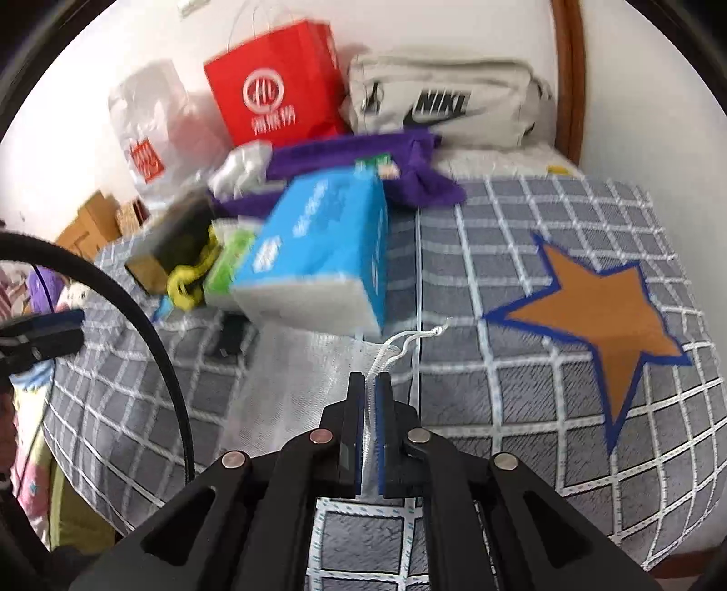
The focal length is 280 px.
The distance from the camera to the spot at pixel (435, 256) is 224 millimeters.
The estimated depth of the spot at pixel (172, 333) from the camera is 220 millimeters.
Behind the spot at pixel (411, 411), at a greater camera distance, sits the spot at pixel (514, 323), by 72 millimeters.
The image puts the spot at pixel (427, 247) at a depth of 233 millimeters.
